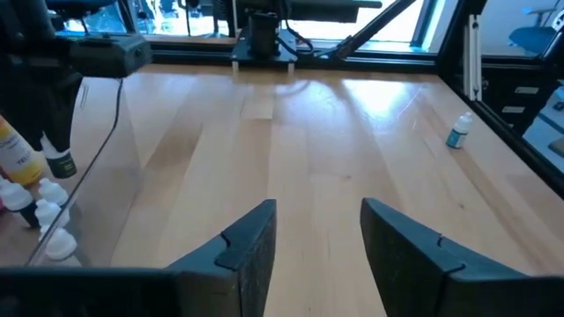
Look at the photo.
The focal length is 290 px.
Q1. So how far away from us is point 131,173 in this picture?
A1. about 31.7 cm

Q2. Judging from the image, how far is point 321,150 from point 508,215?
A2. about 20.8 cm

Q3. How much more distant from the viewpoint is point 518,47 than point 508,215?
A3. about 214.2 cm

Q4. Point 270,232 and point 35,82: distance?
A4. about 22.2 cm

